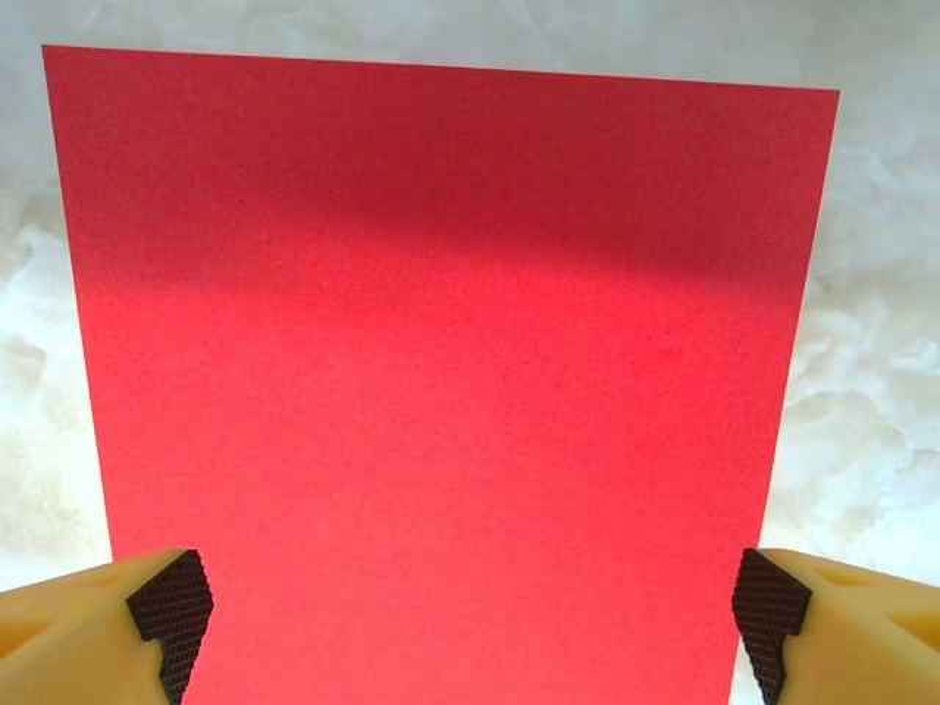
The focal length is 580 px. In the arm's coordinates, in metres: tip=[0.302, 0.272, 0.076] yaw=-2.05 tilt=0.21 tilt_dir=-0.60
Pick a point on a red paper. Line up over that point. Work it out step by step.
Red paper: at (438, 334)
Spot straight below the gripper: (464, 427)
Gap right in the picture ≈ -0.007 m
Gap up in the picture ≈ 0.026 m
Picture right, in the arm's axes = (cos(yaw), sin(yaw)) = (cos(-2.05), sin(-2.05)) = (-0.461, -0.887)
Picture up, in the arm's axes = (-sin(yaw), cos(yaw)) = (0.887, -0.461)
Move = gap right × picture right + gap up × picture up = -0.007 × (-0.461, -0.887) + 0.026 × (0.887, -0.461) = (0.026, -0.006) m
Target = tip + move = (0.302, 0.272) + (0.026, -0.006) = (0.328, 0.266) m
Distance to move = √(0.026² + (-0.006)²) = 0.027 m
Lined up before moving (within 0.02 m)? 0.027 ≥ 0.02, so no
